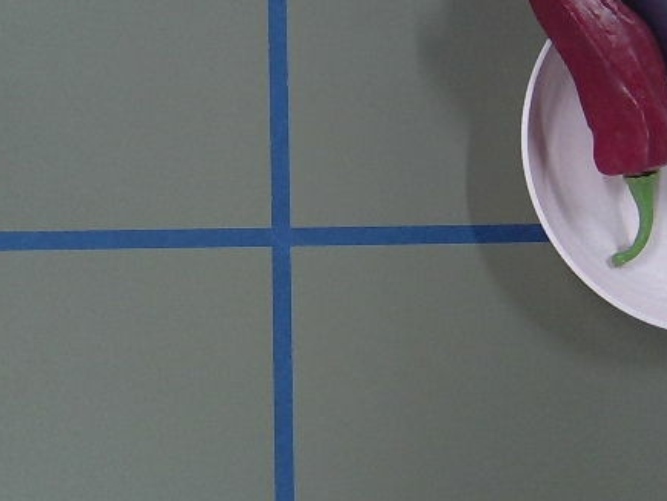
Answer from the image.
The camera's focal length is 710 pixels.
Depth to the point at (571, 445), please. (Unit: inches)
approx. 15.2 inches
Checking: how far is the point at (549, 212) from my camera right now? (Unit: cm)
approx. 36.9 centimeters
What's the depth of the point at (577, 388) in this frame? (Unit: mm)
approx. 388 millimeters
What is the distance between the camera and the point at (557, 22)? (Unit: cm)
approx. 34.2 centimeters
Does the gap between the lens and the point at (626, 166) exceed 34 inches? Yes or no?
no
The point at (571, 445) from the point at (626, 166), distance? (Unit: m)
approx. 0.151 meters
